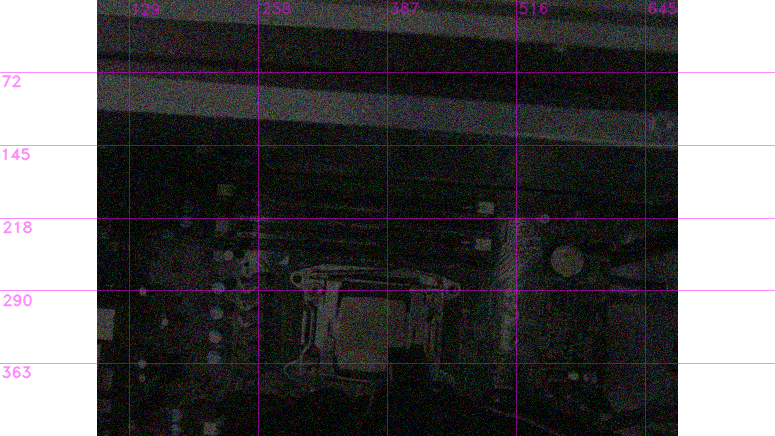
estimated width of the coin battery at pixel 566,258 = 23 millimeters
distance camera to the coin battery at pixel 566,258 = 213 millimeters
